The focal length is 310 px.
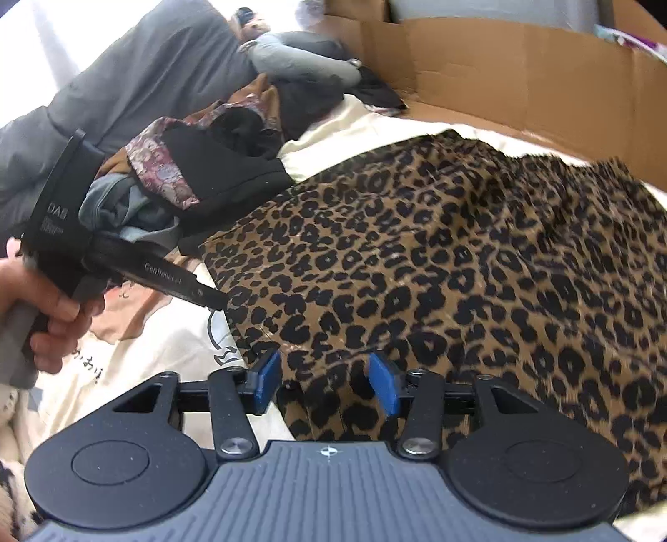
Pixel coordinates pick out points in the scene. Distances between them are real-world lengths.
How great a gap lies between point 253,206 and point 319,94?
0.29 metres

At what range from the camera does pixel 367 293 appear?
0.26 metres

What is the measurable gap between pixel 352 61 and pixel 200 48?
37.7 centimetres

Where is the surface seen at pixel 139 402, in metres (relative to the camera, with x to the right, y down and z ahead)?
(-0.055, 0.034, 0.071)

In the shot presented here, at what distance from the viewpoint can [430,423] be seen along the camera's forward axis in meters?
0.07

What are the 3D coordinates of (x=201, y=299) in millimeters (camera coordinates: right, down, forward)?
(-106, 13, 237)

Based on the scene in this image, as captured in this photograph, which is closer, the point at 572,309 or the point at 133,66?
the point at 572,309

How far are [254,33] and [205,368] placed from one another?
816 millimetres

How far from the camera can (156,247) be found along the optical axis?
15.80 inches

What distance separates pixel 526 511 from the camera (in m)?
0.03

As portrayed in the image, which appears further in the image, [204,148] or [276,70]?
[276,70]

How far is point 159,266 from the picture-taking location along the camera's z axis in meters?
0.19

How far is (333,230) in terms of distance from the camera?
0.34 metres

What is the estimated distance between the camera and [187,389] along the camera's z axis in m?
0.08

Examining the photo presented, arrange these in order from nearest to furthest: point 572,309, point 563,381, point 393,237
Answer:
1. point 563,381
2. point 572,309
3. point 393,237

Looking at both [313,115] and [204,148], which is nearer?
[204,148]

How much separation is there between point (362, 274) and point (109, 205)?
430 millimetres

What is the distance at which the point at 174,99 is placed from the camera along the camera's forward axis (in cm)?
56.3

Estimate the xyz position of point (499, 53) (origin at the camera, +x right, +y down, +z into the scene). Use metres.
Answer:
(0.305, -0.421, 0.389)

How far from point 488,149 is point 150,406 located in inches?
17.08

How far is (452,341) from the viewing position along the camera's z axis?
204 millimetres

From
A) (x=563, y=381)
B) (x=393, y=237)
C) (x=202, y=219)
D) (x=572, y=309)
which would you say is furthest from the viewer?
(x=202, y=219)

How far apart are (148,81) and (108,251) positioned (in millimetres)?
633
